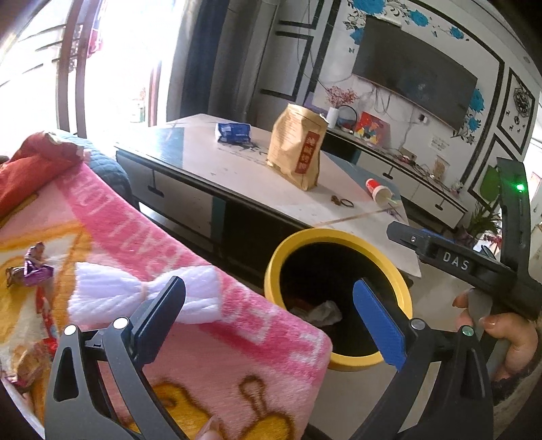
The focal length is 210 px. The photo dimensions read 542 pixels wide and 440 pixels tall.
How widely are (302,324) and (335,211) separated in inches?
19.11

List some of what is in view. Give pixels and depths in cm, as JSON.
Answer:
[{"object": "white knitted bow", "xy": [142, 294], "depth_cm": 14.4}, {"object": "yellow-rimmed black bin", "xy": [400, 290], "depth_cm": 32.0}, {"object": "pink blanket", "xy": [236, 355], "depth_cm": 15.4}]

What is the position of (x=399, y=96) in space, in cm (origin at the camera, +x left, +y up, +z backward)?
(-125.6, 123.0, -145.2)

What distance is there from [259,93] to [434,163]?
6.747 feet

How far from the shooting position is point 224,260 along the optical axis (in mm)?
790

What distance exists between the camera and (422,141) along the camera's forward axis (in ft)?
5.144

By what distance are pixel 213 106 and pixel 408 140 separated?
1.997 m

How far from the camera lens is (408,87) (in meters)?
1.325

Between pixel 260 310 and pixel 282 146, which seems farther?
pixel 282 146

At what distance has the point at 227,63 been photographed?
1.556 metres

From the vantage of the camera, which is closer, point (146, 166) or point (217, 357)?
point (217, 357)

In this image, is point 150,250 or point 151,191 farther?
point 151,191

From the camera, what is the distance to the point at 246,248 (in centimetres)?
68.6

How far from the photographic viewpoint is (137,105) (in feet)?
6.508

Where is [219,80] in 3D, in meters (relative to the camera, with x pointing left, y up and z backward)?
(0.494, 1.376, -1.632)

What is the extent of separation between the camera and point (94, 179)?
27.6cm

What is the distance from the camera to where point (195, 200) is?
2.210 feet

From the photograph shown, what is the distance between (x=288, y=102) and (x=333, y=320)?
2.173m
